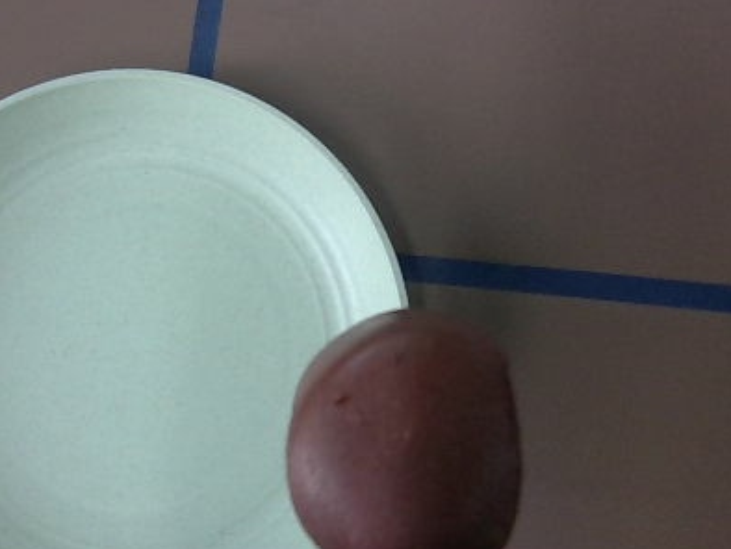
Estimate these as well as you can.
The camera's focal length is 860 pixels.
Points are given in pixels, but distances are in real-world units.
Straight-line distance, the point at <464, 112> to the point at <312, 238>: 7 cm.
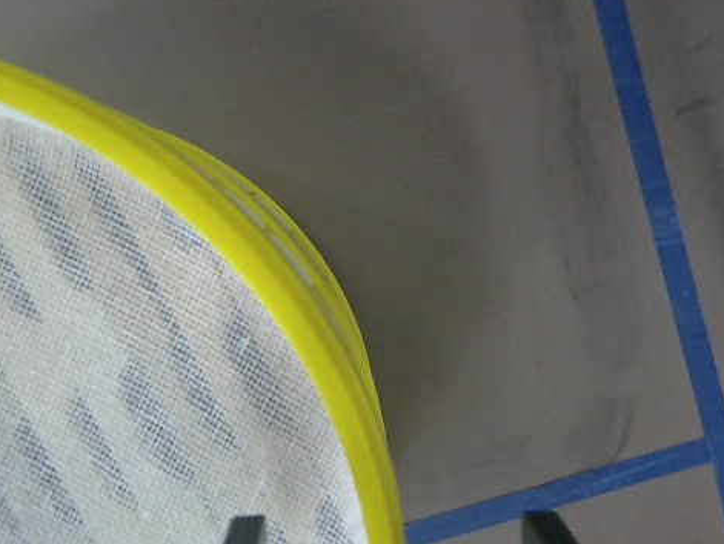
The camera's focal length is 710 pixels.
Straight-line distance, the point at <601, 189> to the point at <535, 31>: 6 cm.
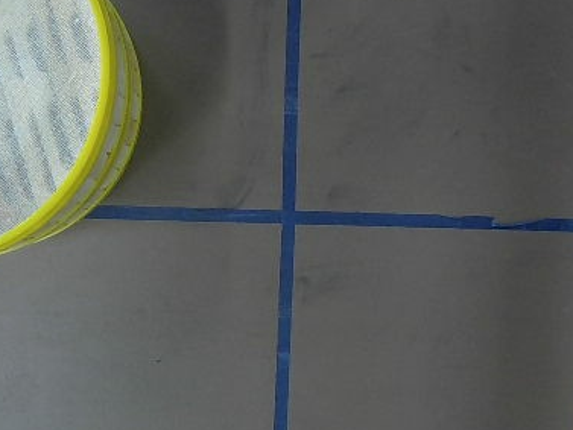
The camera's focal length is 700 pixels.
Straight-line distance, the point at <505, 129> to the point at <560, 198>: 7 cm.
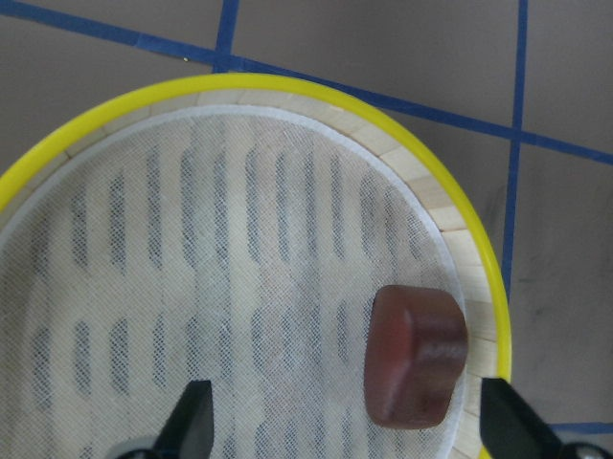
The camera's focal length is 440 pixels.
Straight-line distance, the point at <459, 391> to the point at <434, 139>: 19 cm.
